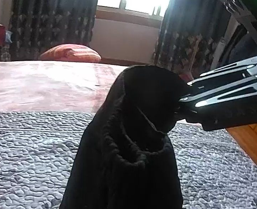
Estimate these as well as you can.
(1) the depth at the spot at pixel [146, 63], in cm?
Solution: Around 359.0 cm
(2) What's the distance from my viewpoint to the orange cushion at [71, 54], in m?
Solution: Around 1.964 m
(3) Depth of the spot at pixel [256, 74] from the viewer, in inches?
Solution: Around 5.9 in
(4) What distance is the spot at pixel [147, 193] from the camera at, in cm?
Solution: Around 9.8 cm
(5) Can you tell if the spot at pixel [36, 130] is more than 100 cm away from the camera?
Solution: No
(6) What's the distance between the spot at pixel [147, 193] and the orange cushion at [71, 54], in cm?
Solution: Around 201.2 cm
